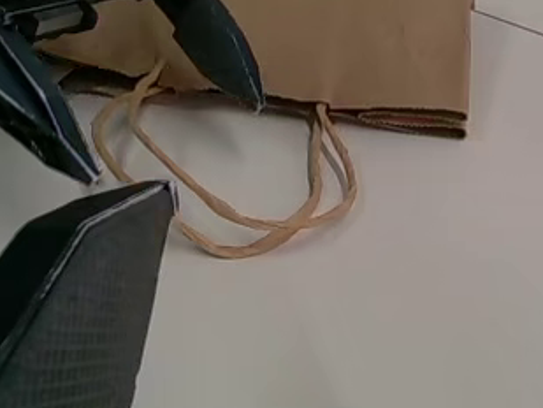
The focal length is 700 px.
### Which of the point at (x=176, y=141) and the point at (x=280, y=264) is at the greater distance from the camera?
point at (x=176, y=141)

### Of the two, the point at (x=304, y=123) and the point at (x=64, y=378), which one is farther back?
point at (x=304, y=123)

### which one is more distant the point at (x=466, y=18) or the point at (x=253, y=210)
point at (x=466, y=18)

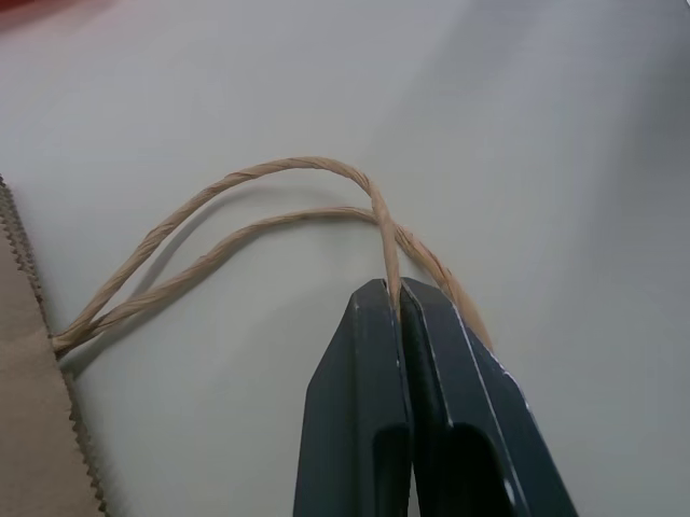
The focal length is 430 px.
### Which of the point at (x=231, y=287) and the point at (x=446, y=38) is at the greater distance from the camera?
point at (x=446, y=38)

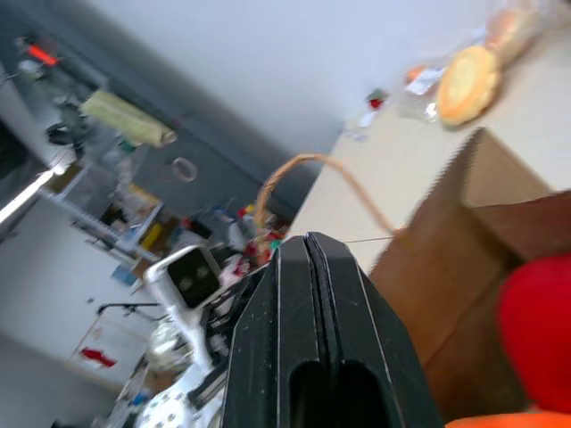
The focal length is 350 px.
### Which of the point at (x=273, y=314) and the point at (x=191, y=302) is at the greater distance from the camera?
point at (x=191, y=302)

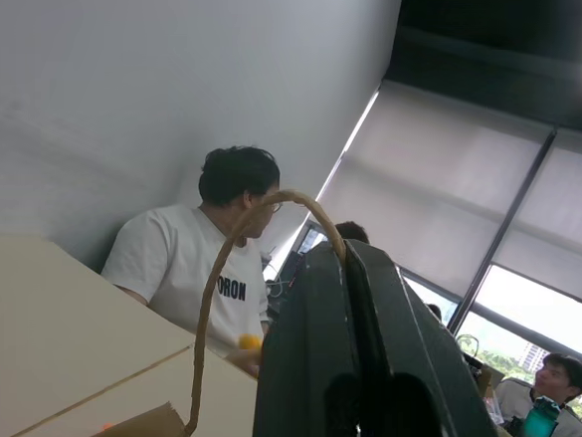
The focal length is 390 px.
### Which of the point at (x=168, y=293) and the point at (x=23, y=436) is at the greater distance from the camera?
point at (x=168, y=293)

